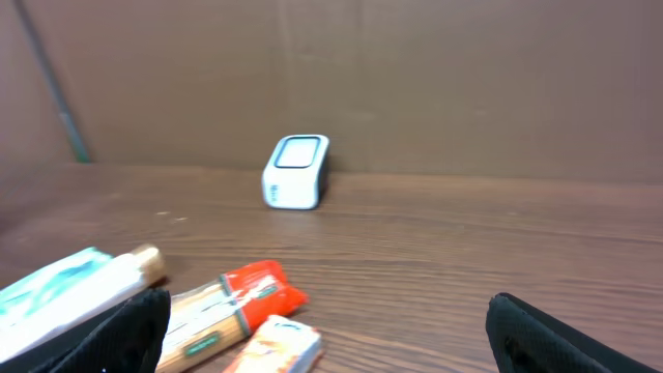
Operator: Okay, the small orange packet located at 276,347 versus the cardboard wall located at 415,72: which one's closer to the camera?
Robot: The small orange packet.
Operator: How far does the camera sit from the white barcode scanner located at 297,170 in cm?
Robot: Approx. 54 cm.
Operator: Can you tell if the spot at pixel 159,107 is more than 40 cm away from the camera?
Robot: Yes.
Operator: The long orange-and-gold pack located at 224,305 vs the spot at pixel 486,68: is the first one nearer the camera?
Robot: Yes.
Operator: Find the depth of the spot at pixel 476,178. Measure in cm.
Robot: Approx. 58 cm.
Operator: Between the spot at pixel 80,179 and the spot at pixel 583,171, what's closest to the camera?
Robot: The spot at pixel 583,171.
Operator: What's the distance from my viewpoint to the spot at pixel 363,22 in cm?
Robot: Approx. 55 cm.
Operator: How far is the spot at pixel 35,42 from where the picture was taken in cm?
Robot: Approx. 85 cm.
